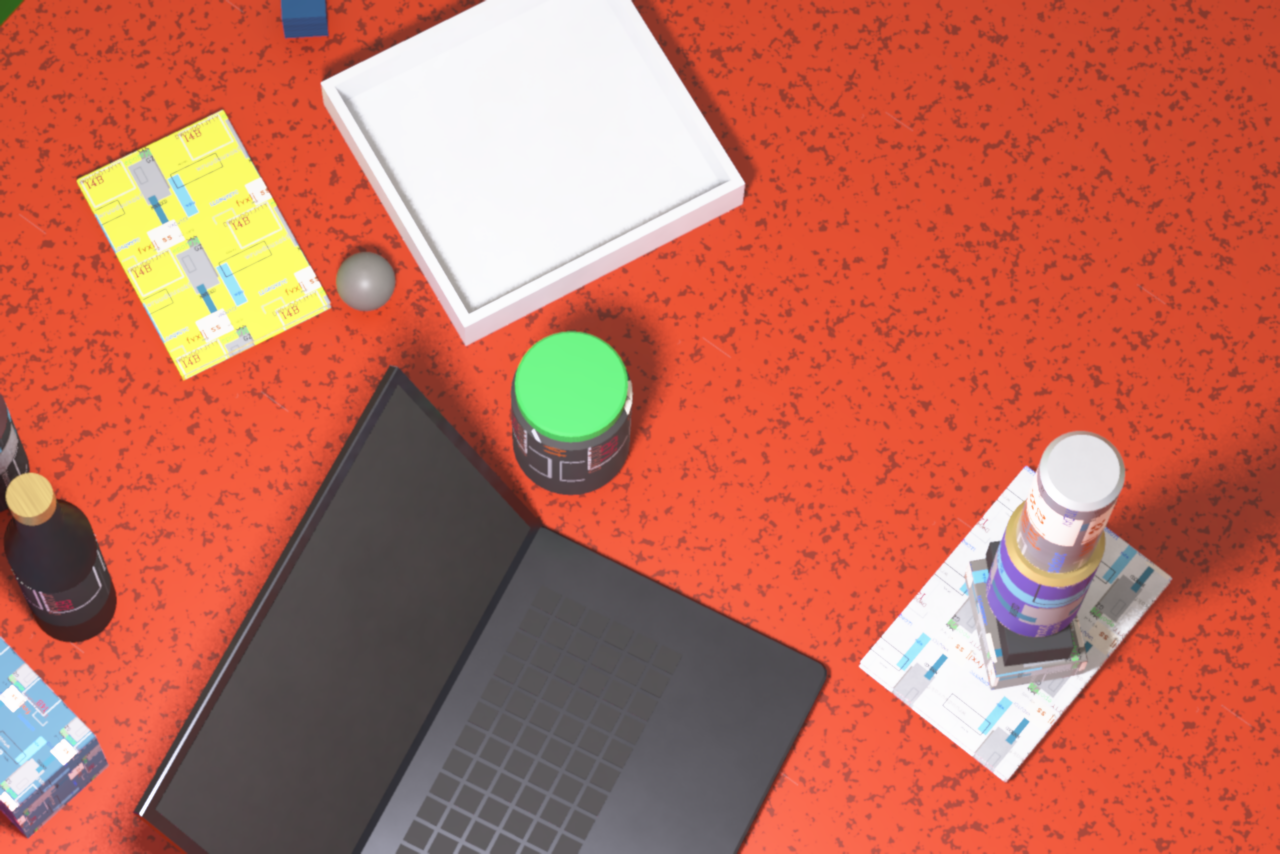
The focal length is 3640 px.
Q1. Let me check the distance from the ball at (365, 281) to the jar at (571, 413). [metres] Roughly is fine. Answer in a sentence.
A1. Taking depth into account, the ball at (365, 281) and the jar at (571, 413) are 0.2m apart.

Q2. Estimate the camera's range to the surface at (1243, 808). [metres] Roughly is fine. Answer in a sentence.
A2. The surface at (1243, 808) appears at a camera distance of 2.5m.

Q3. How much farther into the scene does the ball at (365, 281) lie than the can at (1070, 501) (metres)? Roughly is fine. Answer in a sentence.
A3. Depth-wise, the ball at (365, 281) exceeds the can at (1070, 501) by 0.4m.

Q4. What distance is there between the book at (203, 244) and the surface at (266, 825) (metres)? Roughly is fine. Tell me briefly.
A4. Straight-line distance, the book at (203, 244) to the surface at (266, 825): 0.5m.

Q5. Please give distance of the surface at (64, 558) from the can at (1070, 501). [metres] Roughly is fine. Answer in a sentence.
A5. Measured in 3D, the distance from the surface at (64, 558) to the can at (1070, 501) is 0.7m.

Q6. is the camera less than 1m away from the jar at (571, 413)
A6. no

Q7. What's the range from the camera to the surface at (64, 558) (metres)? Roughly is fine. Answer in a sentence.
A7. In camera coordinates, the surface at (64, 558) has a depth of 2.4m.

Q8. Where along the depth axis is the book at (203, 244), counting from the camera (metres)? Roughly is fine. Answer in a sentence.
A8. The estimated depth of the book at (203, 244) from the camera is 2.7m.

